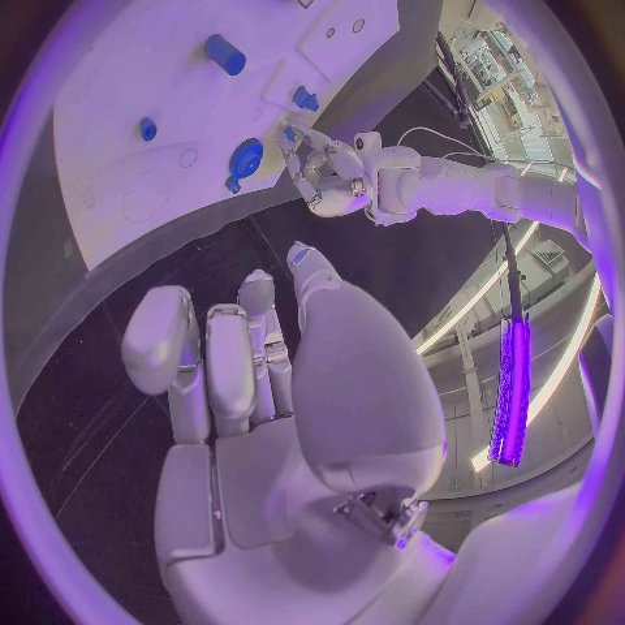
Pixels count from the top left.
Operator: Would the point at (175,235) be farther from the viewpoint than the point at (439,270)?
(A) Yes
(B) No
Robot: (B)
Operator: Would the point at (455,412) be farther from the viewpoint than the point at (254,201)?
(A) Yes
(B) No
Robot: (A)
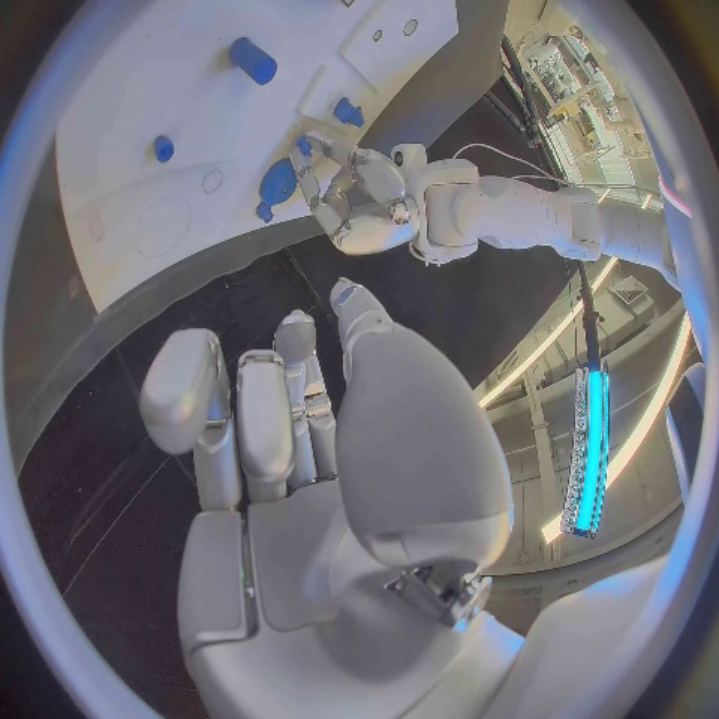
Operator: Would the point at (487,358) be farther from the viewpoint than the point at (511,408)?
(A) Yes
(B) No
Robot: (B)
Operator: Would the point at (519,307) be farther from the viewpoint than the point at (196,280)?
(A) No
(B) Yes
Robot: (B)
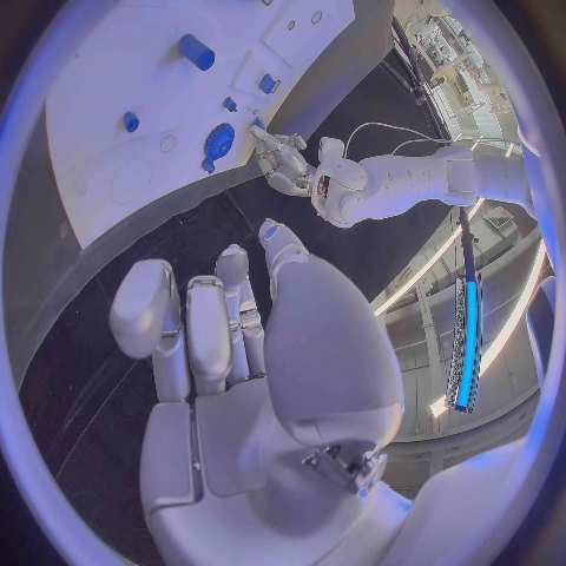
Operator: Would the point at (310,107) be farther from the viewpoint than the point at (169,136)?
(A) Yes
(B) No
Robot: (A)
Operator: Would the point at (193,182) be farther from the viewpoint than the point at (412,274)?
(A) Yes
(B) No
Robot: (B)
